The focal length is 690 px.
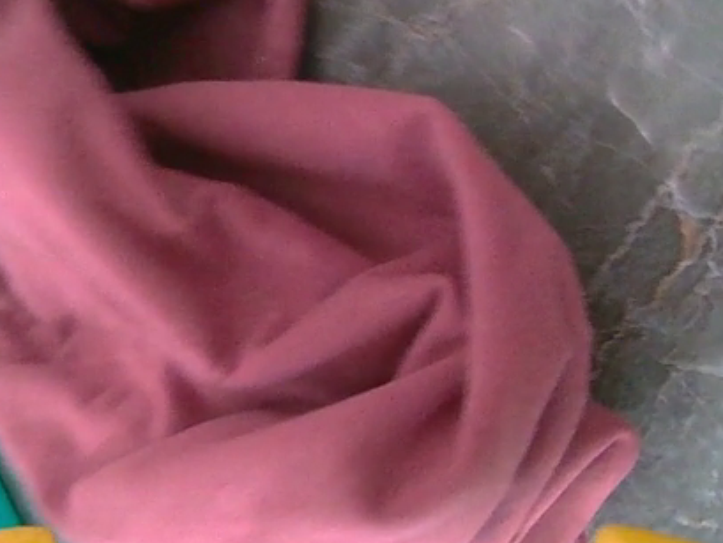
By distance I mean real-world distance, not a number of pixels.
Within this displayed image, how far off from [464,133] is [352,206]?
29 millimetres

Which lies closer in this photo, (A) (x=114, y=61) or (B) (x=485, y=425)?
(B) (x=485, y=425)

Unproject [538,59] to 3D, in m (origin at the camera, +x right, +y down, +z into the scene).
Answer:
(0.032, -0.039, 0.130)

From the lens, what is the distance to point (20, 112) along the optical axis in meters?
0.124

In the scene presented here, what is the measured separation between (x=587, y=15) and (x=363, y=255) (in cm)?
5.8

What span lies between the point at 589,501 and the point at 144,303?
88 millimetres

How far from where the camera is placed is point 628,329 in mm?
130

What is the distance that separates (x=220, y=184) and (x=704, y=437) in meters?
0.100

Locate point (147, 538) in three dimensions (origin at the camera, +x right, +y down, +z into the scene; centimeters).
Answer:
(-4.2, 5.3, 13.2)

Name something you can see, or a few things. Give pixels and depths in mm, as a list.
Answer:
- t-shirt (280, 377): 124 mm

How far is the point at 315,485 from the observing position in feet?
0.349

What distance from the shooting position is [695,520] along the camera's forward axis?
129 mm

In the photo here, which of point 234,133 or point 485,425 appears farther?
point 234,133

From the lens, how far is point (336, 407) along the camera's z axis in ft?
0.363

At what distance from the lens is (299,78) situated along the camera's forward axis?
172 mm

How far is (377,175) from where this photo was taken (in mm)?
133

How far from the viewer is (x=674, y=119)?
117mm

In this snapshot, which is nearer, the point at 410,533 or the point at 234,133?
the point at 410,533
